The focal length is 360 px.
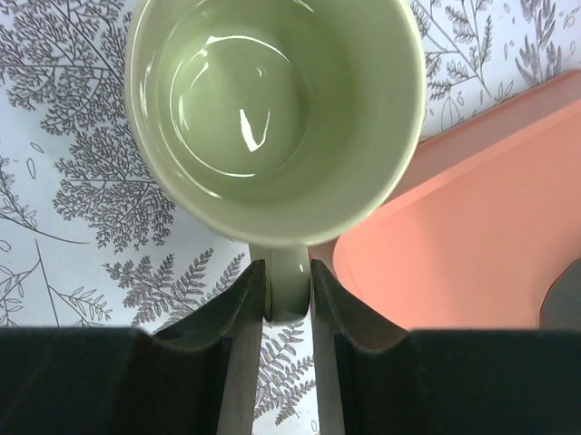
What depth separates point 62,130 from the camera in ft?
0.52

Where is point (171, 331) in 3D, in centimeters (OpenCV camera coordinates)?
(-2.6, 2.4, 7.6)

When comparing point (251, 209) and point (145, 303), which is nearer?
point (251, 209)

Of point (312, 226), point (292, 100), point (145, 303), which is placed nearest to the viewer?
point (312, 226)

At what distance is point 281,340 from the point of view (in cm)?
22.4

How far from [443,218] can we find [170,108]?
0.17 metres

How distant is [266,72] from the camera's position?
161 millimetres

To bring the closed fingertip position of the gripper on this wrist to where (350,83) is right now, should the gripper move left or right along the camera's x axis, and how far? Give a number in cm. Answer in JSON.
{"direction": "right", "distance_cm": 2.5}

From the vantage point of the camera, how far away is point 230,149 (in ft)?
0.54

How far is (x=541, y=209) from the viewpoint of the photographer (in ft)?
0.79

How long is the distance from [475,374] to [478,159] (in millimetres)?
182

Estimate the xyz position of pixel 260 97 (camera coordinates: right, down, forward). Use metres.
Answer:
(-0.014, -0.057, 0.164)

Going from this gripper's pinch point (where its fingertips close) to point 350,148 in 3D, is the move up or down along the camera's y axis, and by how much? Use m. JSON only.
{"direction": "up", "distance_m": 0.047}

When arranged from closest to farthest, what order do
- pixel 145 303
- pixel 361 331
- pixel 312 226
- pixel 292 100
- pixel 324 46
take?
pixel 361 331 < pixel 312 226 < pixel 324 46 < pixel 292 100 < pixel 145 303

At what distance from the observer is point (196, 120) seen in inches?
6.22

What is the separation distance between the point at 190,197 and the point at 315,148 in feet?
0.25

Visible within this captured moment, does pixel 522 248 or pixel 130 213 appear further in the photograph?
pixel 522 248

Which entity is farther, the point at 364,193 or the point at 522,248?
the point at 522,248

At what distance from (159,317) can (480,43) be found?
246 mm

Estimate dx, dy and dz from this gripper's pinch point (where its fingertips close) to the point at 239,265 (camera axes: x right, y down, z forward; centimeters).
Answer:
(-2.8, 0.6, 5.3)

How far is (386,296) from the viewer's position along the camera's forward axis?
0.724ft

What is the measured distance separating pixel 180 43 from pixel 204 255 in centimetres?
10.5

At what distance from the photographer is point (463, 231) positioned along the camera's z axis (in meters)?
0.23

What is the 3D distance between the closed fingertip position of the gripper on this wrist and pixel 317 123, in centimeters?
6.7

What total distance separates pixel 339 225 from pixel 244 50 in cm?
9.6

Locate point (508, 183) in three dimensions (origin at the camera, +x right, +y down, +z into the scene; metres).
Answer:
(0.140, -0.024, 0.226)

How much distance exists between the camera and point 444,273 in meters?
0.23
